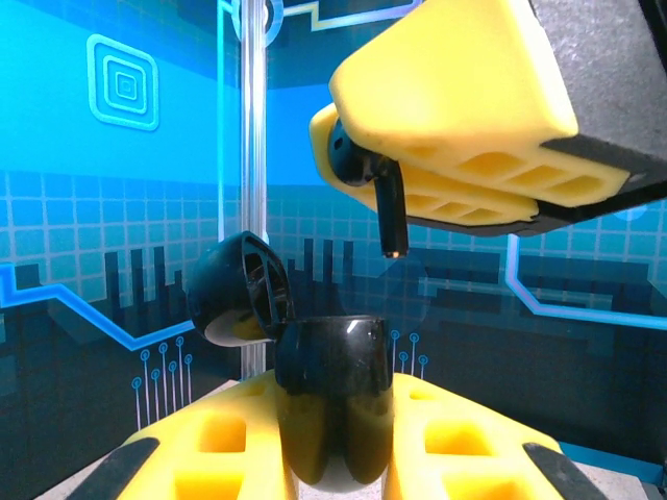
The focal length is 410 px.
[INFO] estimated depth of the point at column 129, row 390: 620 millimetres
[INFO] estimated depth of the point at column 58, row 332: 517 millimetres
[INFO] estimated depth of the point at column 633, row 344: 608 millimetres
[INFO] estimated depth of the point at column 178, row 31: 661 millimetres
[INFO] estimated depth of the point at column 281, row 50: 793 millimetres
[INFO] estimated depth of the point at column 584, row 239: 620 millimetres
